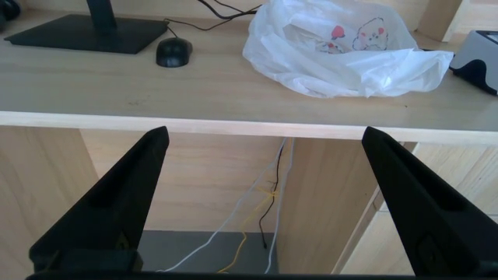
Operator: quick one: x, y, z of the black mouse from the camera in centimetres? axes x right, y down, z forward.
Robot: (-11.3, -14.7, 39.2)
